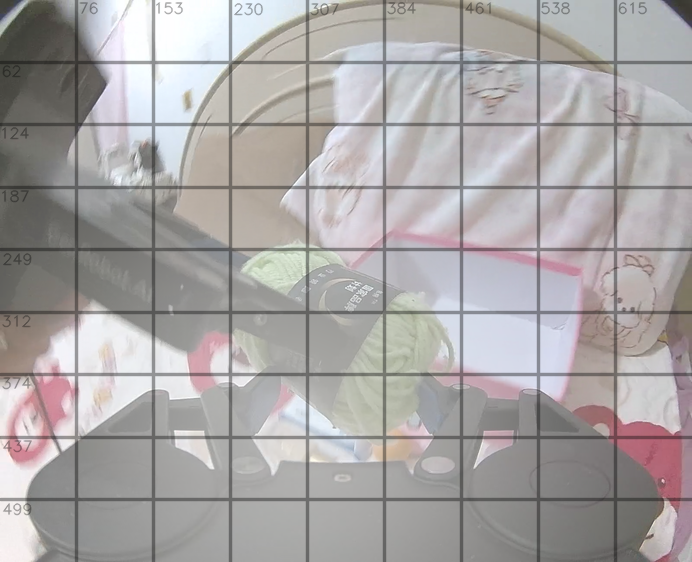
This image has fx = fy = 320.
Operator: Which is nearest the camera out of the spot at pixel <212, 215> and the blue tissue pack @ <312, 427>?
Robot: Should be the blue tissue pack @ <312, 427>.
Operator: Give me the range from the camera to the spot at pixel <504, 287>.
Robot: Its depth is about 406 millimeters.
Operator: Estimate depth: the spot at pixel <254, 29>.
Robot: Depth: 663 millimeters.
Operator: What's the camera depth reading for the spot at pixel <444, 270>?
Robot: Its depth is about 455 millimeters.
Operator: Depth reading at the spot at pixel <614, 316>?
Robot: 309 millimeters from the camera.
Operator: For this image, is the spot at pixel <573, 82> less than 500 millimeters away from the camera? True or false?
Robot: true
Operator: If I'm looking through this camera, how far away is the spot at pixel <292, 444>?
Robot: Approximately 316 millimeters.
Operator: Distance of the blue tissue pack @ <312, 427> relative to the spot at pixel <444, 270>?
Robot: Straight line: 285 millimeters.
